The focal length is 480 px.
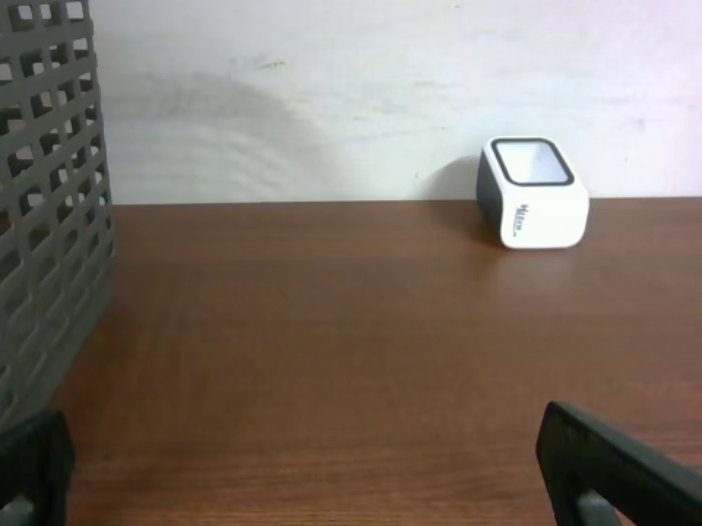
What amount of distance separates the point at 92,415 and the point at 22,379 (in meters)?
0.058

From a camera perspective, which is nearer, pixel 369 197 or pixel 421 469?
pixel 421 469

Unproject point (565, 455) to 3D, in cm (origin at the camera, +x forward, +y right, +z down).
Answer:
(9.0, 3.9, 3.5)

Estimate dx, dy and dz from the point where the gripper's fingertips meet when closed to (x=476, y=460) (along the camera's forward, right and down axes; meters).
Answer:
(0.201, 0.085, 0.087)

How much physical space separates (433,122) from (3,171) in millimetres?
481

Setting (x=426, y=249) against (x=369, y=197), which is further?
(x=369, y=197)

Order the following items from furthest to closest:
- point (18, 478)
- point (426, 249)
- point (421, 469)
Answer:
point (426, 249), point (421, 469), point (18, 478)

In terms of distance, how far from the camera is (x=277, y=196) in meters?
0.633

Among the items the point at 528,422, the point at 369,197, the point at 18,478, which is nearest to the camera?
the point at 18,478

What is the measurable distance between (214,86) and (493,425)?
47.2cm

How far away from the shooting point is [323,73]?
558mm

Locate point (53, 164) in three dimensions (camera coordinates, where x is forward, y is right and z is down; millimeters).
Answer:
(279, -185, -62)

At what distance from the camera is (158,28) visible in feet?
1.695

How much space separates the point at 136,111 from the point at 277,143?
17.6 cm

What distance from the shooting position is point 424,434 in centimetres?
31.0

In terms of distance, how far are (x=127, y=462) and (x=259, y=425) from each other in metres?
0.083

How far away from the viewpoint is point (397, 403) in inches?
13.08

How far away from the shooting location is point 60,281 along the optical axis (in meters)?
0.306

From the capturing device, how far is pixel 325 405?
1.073 ft

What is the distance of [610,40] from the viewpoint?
1.859 feet

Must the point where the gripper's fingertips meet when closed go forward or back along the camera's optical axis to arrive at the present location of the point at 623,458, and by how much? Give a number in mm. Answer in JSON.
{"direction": "back", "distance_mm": 20}

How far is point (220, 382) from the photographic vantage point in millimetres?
341

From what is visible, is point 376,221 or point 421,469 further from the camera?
point 376,221

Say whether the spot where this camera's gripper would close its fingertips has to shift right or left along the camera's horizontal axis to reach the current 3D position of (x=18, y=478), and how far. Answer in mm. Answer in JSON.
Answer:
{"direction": "left", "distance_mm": 45}

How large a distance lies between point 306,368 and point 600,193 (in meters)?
0.510

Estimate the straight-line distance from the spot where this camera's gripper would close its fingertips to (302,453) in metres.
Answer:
0.215

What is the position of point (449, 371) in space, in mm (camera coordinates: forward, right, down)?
(363, 73, 82)
